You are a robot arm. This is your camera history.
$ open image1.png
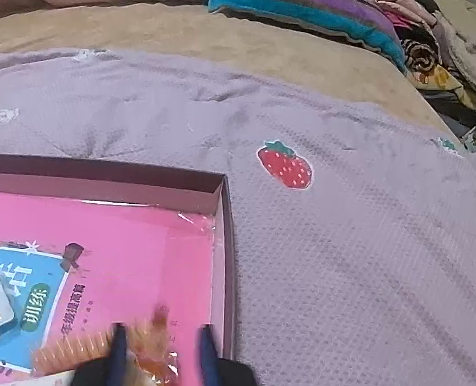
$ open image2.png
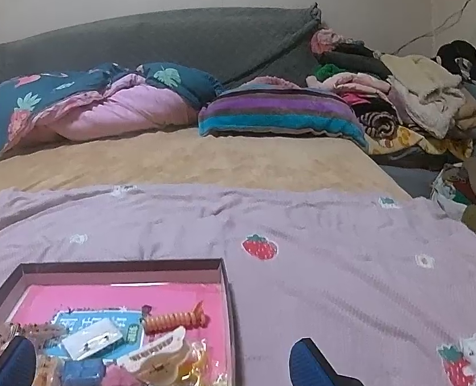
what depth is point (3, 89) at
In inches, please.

50.0in.

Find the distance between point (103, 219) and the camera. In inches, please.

24.9in.

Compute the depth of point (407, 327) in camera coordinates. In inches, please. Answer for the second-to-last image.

8.4in.

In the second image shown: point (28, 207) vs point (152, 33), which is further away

Point (152, 33).

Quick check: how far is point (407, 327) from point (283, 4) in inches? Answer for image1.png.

37.7in.

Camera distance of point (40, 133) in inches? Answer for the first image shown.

12.2in.

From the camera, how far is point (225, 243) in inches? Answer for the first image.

8.4in.

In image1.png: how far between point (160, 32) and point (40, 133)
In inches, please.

19.2in.

